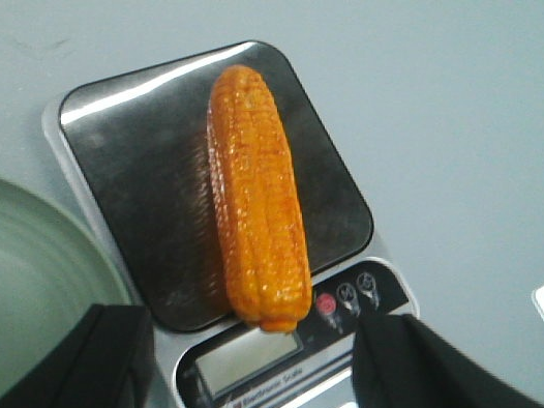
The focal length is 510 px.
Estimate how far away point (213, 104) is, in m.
0.249
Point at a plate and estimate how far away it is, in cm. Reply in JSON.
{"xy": [18, 269], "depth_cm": 25.8}
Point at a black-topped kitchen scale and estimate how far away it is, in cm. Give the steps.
Pixel: (126, 134)
Endpoints: (153, 67), (316, 393)
Apparent size = sqrt((316 - 153)**2 + (393 - 67)**2) = 364 px
Real size ~ 19.4 cm
Distance from the camera = focal length * real size / apparent size = 510 * 19.4 / 364 = 27.2 cm
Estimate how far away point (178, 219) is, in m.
0.257
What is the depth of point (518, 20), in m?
0.423
